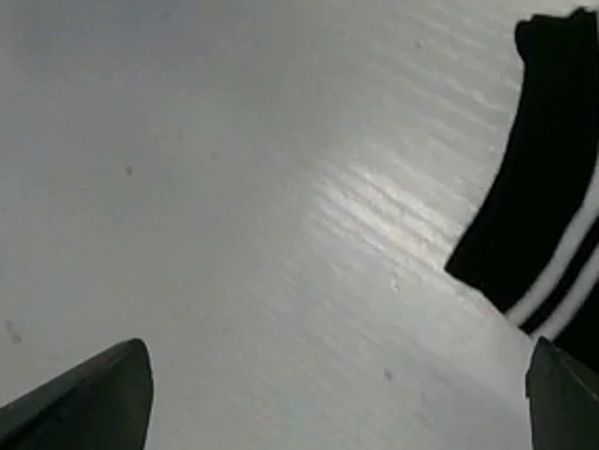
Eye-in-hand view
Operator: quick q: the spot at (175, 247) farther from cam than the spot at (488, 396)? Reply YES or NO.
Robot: YES
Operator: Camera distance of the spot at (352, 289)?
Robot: 9.4 inches
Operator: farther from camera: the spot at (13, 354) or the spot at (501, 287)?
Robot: The spot at (13, 354)
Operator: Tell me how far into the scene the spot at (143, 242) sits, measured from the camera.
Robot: 10.8 inches
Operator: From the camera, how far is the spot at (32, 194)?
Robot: 11.7 inches
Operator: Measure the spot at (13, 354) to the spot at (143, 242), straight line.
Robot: 3.1 inches
